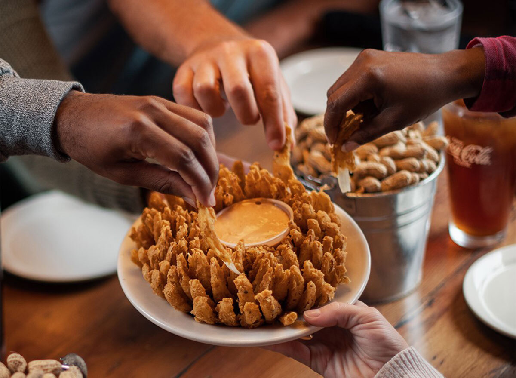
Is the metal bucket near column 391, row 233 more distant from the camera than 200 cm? no
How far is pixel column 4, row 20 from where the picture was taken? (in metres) 1.225 m
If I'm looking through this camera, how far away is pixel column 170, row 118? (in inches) 29.3 in
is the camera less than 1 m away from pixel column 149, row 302 yes
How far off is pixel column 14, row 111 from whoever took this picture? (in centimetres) 79.3 cm
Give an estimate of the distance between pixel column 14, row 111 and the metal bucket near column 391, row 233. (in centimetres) 42.2 cm
